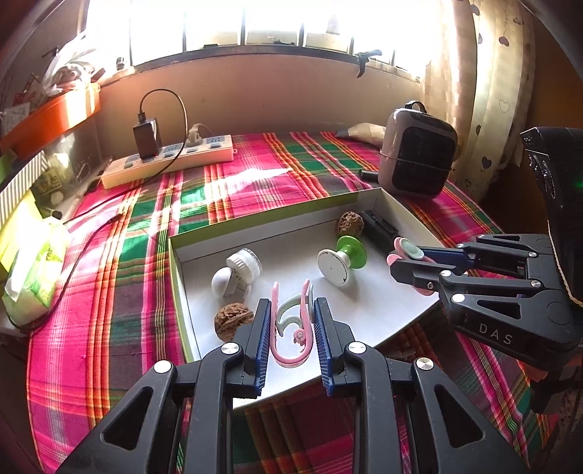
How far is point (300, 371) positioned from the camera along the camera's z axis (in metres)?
0.140

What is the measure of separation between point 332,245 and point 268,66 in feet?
1.518

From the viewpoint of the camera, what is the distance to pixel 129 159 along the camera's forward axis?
31.5 centimetres

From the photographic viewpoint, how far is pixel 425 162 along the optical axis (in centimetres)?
25.6

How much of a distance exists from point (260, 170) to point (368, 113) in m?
0.425

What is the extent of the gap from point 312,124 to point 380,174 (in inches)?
12.70

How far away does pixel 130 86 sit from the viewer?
31.5cm

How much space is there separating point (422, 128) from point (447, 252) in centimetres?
19.1

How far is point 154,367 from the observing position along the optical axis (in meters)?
0.061

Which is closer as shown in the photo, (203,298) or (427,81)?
(203,298)

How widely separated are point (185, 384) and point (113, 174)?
1.286 feet

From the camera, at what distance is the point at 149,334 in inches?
5.78

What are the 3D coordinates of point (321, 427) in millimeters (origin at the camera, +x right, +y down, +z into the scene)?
(20, 119, 113)

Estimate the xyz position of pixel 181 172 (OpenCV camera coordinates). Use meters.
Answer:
(-0.179, -0.123, 0.321)

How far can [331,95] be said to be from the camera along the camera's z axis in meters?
0.475

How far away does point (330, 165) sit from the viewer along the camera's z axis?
36.1 centimetres

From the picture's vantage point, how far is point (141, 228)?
0.227 meters

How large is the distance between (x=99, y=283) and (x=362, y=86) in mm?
680

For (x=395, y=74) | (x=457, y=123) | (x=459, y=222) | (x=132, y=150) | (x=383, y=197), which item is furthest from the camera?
(x=395, y=74)

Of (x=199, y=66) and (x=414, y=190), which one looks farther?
(x=199, y=66)

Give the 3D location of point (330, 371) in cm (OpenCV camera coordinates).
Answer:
(1.4, 4.4, 7.0)

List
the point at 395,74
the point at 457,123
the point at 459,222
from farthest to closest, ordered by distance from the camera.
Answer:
1. the point at 395,74
2. the point at 457,123
3. the point at 459,222
